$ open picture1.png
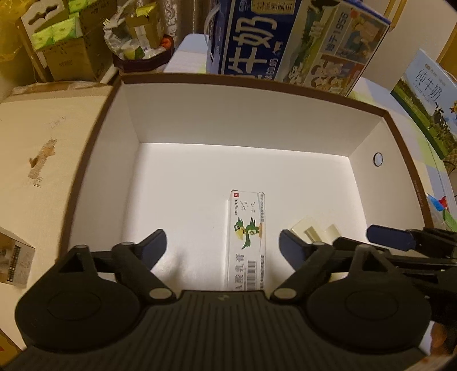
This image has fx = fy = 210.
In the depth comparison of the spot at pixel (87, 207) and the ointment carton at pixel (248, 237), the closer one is the spot at pixel (87, 207).
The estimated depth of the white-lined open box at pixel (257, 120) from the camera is 253 millimetres.
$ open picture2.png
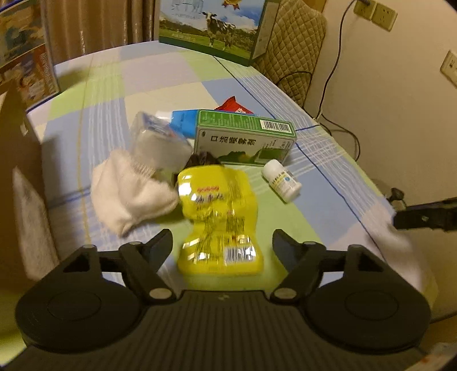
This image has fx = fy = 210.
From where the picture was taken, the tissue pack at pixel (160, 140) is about 179 millimetres away.
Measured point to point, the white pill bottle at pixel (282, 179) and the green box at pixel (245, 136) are 63 millimetres apart.
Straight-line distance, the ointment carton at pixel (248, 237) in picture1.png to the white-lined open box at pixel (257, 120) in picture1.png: 140 millimetres.
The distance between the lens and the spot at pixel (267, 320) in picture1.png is 48 millimetres.
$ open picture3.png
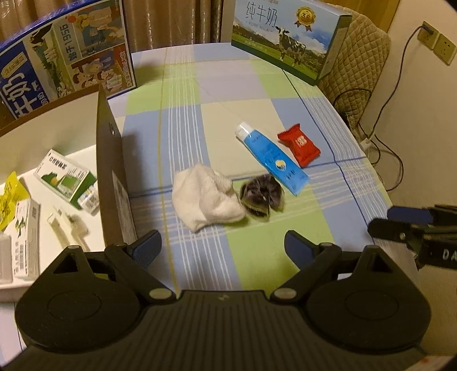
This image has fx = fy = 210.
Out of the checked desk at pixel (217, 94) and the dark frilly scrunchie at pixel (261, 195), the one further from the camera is the checked desk.
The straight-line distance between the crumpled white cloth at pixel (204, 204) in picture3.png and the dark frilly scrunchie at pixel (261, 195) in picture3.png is 76 millimetres.
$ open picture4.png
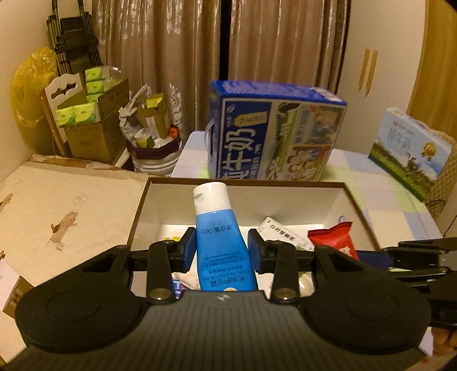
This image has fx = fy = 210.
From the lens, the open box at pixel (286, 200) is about 364 millimetres away.
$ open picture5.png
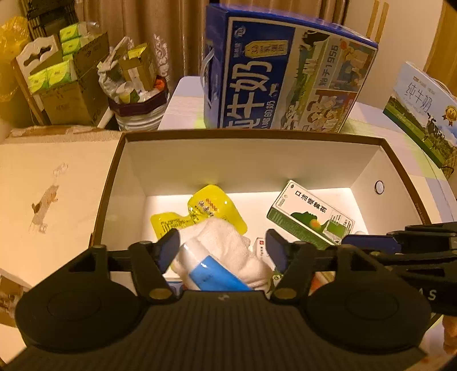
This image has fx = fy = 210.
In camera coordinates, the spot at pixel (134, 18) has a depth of 1035 millimetres.
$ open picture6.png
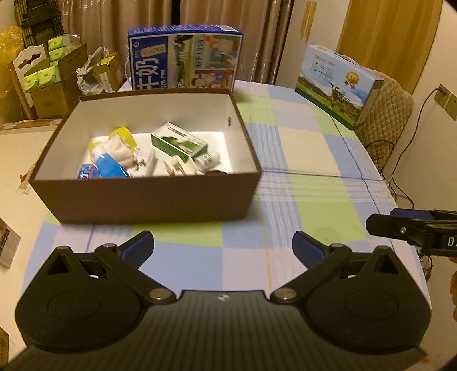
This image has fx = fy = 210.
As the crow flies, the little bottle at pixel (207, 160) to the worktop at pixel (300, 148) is 253 millimetres.
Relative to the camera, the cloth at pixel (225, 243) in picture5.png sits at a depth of 189 millimetres.
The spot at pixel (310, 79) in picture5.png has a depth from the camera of 283 millimetres.
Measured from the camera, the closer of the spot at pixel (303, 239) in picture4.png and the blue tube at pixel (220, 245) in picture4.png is the blue tube at pixel (220, 245) in picture4.png.
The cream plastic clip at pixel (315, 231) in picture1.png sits 227 millimetres from the camera.
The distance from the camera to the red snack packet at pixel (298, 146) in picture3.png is 332 millimetres.
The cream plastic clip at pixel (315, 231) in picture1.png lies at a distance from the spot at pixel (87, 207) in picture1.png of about 234 millimetres.
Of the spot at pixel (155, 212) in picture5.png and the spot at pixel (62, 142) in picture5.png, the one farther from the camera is the spot at pixel (62, 142) in picture5.png.
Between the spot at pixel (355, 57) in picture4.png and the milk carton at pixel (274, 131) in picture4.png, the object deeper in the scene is the spot at pixel (355, 57) in picture4.png.
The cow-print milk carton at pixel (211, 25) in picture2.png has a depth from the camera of 402 millimetres.
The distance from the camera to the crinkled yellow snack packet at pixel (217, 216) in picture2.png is 187 millimetres.
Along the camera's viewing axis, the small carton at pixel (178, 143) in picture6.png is 427 millimetres out.
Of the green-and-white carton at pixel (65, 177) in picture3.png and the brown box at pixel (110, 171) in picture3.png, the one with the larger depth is the green-and-white carton.
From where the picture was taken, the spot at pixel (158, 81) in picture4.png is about 1481 millimetres away.
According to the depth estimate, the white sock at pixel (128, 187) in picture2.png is 165 millimetres from the camera.
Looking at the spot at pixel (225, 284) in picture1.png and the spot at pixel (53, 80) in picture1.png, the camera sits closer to the spot at pixel (225, 284) in picture1.png.
